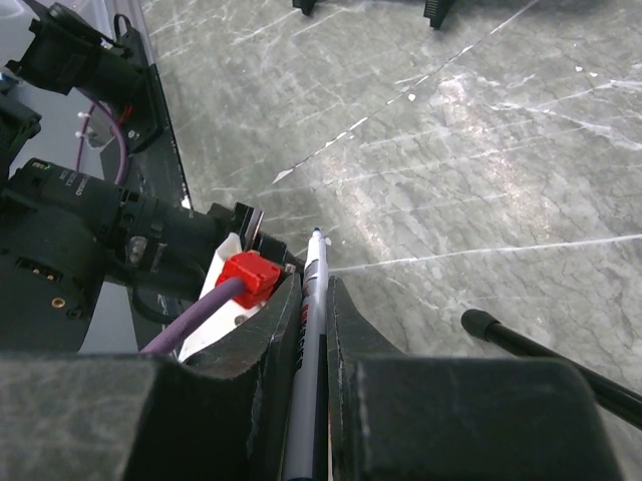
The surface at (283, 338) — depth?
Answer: approximately 3.7 in
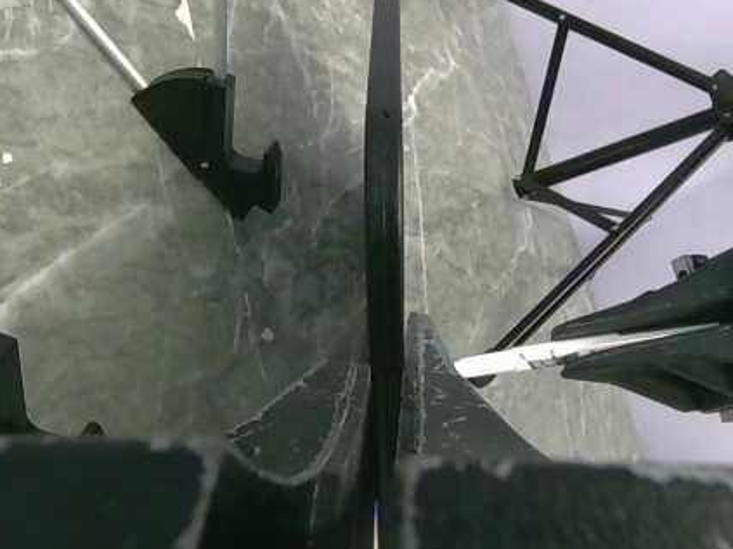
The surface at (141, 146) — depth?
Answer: approximately 11.3 in
